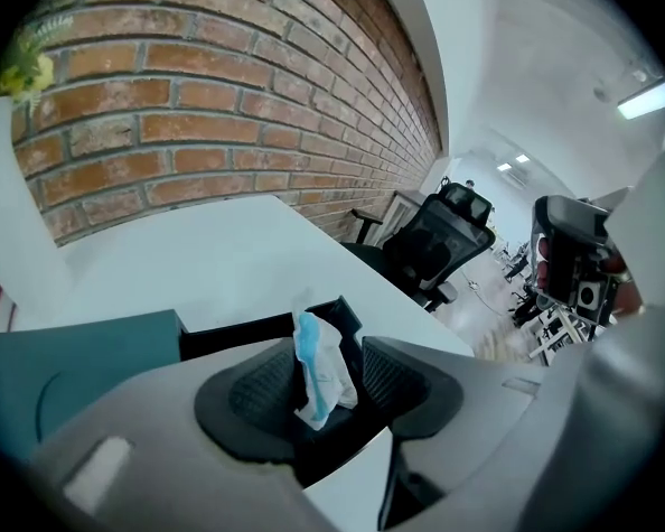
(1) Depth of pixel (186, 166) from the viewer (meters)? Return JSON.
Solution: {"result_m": 0.222}
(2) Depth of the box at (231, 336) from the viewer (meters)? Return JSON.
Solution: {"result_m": 0.132}
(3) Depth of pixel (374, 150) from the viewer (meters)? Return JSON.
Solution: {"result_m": 0.687}
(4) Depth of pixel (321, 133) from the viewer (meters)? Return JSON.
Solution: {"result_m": 0.418}
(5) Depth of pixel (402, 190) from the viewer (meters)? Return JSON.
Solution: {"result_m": 1.461}
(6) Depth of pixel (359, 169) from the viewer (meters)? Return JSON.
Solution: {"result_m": 0.709}
